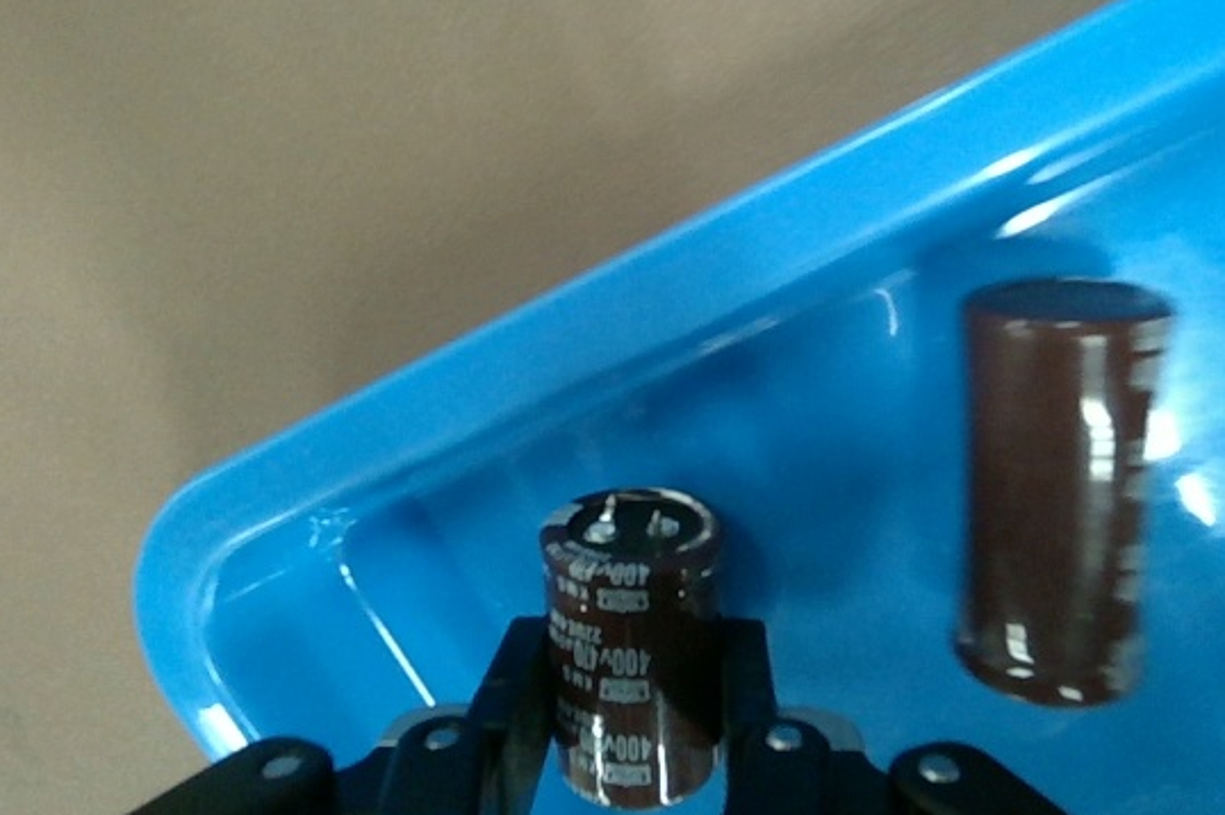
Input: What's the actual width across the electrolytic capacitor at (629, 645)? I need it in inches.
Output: 1.1 inches
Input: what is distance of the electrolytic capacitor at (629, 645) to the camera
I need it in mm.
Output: 133 millimetres
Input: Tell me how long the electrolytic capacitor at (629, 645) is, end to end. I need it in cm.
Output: 5.1 centimetres
